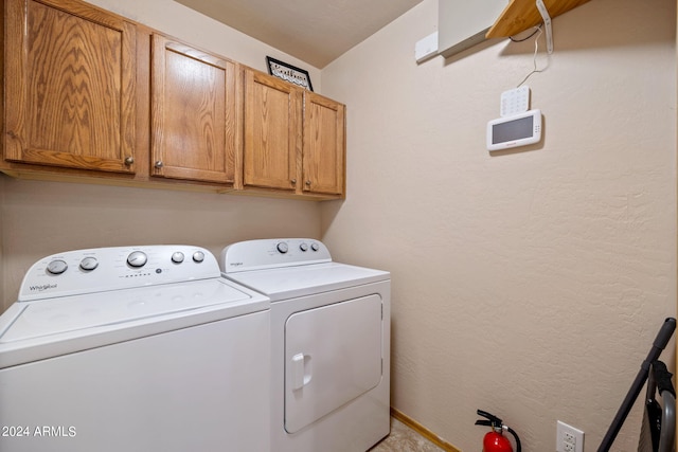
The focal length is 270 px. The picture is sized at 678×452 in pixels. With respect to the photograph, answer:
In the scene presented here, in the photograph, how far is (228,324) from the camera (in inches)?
37.4

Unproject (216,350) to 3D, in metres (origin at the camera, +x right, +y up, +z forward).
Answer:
(-0.42, -0.43, 0.92)

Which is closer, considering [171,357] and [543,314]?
[171,357]

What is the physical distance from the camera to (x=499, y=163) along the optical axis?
130 centimetres

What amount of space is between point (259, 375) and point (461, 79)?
173 cm

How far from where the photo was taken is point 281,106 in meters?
1.72

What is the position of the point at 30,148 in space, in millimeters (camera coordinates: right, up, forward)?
(-1183, 296, 1022)

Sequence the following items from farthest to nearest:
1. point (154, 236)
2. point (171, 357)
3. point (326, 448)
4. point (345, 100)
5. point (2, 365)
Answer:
point (345, 100)
point (154, 236)
point (326, 448)
point (171, 357)
point (2, 365)

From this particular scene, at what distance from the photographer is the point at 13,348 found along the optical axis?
2.11 ft

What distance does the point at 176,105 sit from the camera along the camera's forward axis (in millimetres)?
1332

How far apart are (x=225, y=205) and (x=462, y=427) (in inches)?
77.1

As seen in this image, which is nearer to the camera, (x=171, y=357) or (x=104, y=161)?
(x=171, y=357)

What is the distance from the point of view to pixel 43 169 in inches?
42.3

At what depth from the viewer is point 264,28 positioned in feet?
5.98

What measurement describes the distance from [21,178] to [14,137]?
0.37m

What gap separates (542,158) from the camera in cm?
117

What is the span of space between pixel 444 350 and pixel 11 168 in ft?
7.06

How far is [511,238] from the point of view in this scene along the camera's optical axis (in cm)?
127

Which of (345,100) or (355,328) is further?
(345,100)

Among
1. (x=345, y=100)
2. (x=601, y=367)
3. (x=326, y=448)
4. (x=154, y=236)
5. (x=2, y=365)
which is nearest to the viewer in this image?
(x=2, y=365)

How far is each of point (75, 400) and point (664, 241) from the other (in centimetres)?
187

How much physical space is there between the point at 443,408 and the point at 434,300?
1.99 ft

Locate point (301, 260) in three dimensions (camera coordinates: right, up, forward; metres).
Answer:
(-0.27, -0.25, 1.90)
